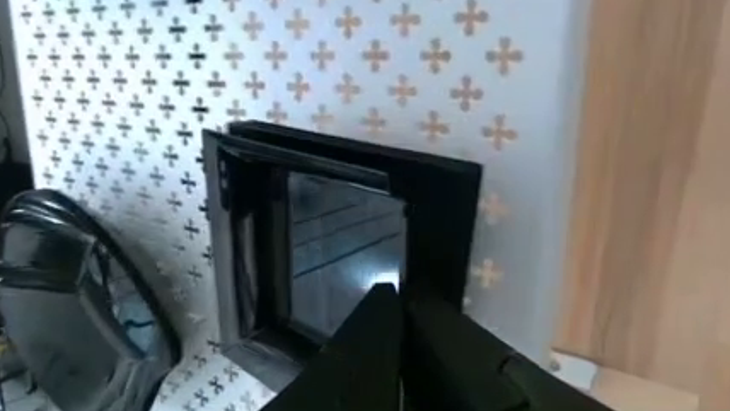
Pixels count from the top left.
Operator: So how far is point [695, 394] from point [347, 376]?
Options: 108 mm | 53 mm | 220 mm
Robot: 220 mm
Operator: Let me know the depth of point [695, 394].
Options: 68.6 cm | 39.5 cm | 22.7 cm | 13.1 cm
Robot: 22.7 cm
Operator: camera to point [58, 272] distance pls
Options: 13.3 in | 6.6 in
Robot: 6.6 in
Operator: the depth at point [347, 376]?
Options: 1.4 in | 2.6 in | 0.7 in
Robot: 2.6 in
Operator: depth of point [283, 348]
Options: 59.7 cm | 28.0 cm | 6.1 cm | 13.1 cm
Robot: 13.1 cm
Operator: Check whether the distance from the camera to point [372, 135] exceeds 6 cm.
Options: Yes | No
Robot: Yes
